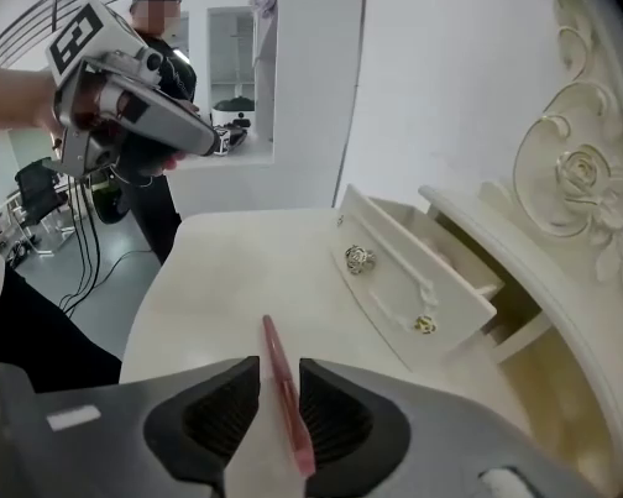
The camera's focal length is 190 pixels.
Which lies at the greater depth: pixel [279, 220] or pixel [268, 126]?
pixel [268, 126]
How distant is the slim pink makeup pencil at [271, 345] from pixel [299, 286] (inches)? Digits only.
2.7
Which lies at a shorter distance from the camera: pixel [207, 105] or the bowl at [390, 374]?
bowl not found
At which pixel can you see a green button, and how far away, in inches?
not visible
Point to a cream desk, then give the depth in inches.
[208, 281], 6.4 inches
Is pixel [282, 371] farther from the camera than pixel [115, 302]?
no
